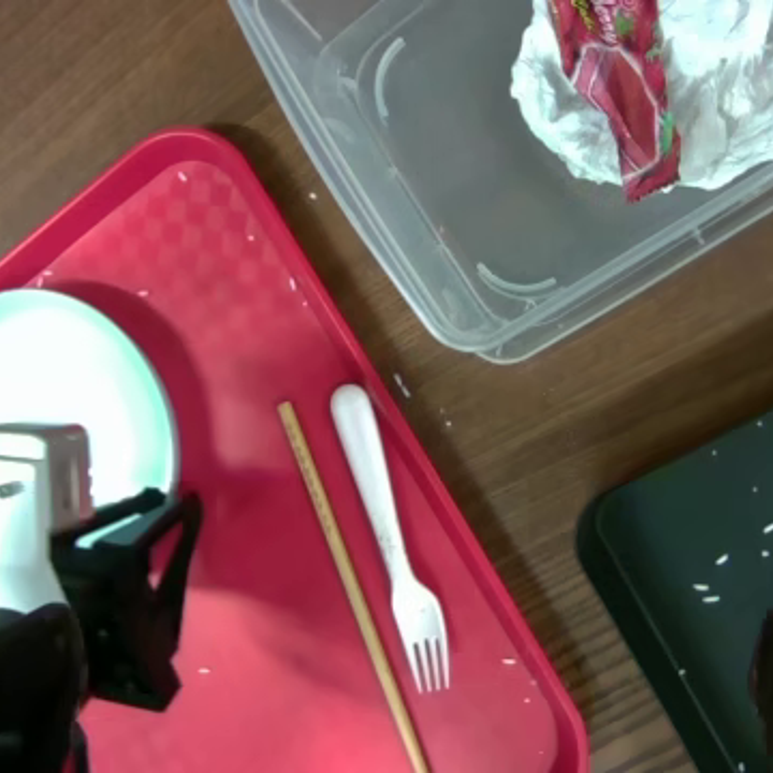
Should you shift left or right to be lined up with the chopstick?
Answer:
The answer is left.
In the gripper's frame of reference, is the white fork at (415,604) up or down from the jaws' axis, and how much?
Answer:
The up/down offset of the white fork at (415,604) from the tool axis, in the end effector's frame, is 179 mm down.
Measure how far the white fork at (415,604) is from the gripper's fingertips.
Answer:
roughly 272 mm
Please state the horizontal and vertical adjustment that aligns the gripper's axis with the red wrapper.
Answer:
Move 87 mm to the right and 81 mm up to align with the red wrapper.
